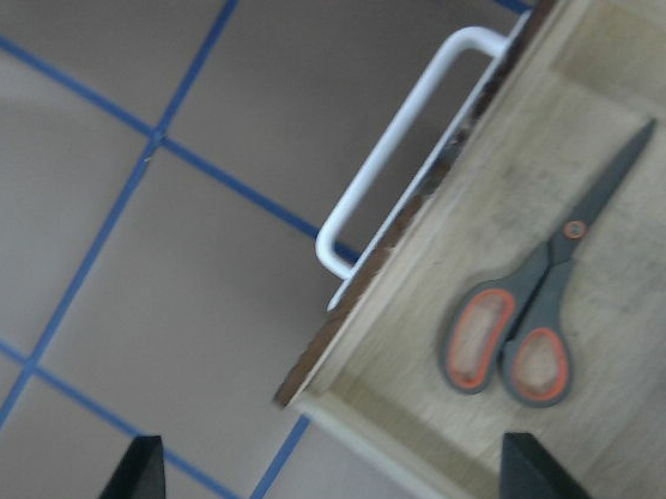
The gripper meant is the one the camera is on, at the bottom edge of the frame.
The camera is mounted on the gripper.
I need to move sideways to line up with the scissors at <504, 323>, and the move is 12.4cm right.
Along the gripper's pointing direction, the scissors at <504, 323> lie ahead of the fingertips by 18.7cm.
The gripper's vertical error to the white handle at <483, 41>, expressed in its own frame, is 18.1cm up.
In the left-right direction, the white handle at <483, 41> is displaced from the claw by 9.9cm right.
In the end effector's frame, the scissors at <504, 323>'s up/down displacement from the approach line is 1.6cm up.
